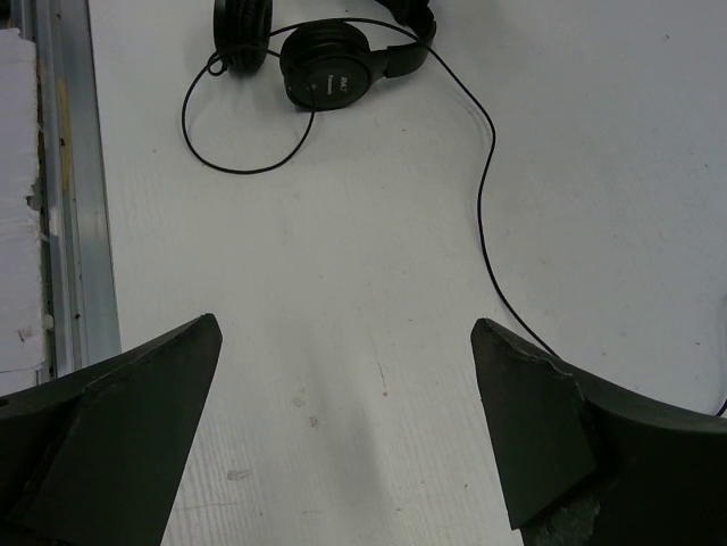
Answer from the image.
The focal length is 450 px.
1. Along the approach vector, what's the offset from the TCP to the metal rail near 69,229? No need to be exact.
134 mm
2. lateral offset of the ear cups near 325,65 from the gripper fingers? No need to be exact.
left: 23 mm
